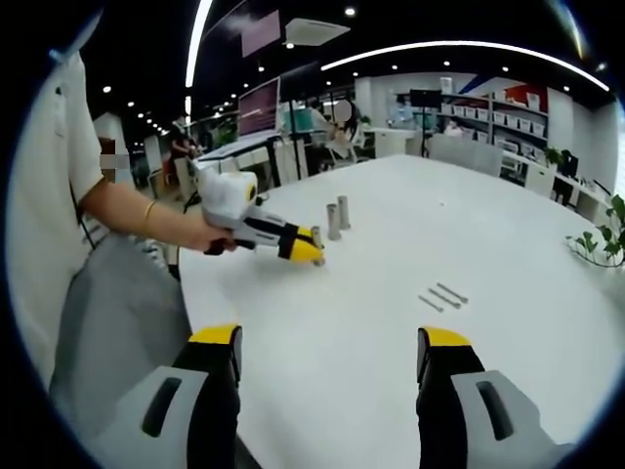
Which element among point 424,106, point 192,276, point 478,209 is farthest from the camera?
point 424,106

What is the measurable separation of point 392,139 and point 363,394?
3.60 metres

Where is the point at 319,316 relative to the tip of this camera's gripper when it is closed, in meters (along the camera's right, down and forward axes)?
(-0.008, 0.032, 0.111)

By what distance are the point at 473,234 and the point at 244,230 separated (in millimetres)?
424

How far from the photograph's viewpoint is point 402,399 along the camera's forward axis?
13.7 cm

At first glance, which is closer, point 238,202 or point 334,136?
point 238,202

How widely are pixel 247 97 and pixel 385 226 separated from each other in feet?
2.85

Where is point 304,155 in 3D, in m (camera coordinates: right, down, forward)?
(-0.212, -0.931, 2.199)

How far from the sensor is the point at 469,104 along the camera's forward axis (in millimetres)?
3172

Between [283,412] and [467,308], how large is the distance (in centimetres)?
24.3

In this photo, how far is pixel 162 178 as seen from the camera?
140.18 inches

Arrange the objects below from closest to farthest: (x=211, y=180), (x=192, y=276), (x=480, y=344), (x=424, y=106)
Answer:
1. (x=480, y=344)
2. (x=211, y=180)
3. (x=192, y=276)
4. (x=424, y=106)

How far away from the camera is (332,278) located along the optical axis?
291 millimetres

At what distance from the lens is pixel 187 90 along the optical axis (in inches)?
130.54

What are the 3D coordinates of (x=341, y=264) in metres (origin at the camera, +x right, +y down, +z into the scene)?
(0.028, 0.040, 0.317)

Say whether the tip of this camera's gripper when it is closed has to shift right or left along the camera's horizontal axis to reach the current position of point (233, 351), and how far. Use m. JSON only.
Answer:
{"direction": "left", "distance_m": 0.062}

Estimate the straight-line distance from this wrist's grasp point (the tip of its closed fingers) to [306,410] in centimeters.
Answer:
9.7

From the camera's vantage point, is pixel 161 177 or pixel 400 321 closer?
pixel 400 321

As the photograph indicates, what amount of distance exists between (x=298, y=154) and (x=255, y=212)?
2.07m

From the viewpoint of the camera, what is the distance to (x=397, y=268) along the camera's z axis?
11.59 inches

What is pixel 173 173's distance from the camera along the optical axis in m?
3.41

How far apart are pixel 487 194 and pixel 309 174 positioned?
2137 mm

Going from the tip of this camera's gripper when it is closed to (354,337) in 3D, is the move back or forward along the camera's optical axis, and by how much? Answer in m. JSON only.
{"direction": "forward", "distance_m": 0.081}

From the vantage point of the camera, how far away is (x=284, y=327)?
0.23m

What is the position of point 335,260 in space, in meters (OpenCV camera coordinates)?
(0.020, 0.035, 0.325)

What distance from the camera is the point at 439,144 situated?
3.119ft

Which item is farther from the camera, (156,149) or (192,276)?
(156,149)
